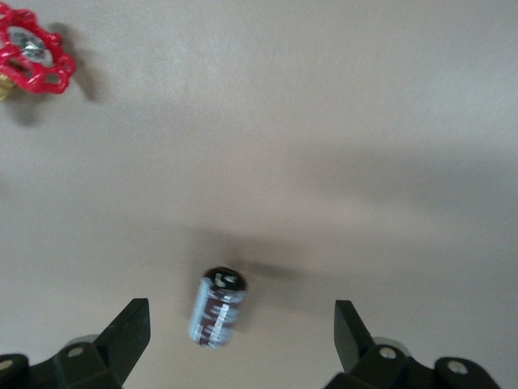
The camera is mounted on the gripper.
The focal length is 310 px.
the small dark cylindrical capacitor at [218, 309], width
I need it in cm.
3.0
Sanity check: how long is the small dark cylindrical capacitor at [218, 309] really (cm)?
5.4
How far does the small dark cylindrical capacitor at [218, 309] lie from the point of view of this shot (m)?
0.202
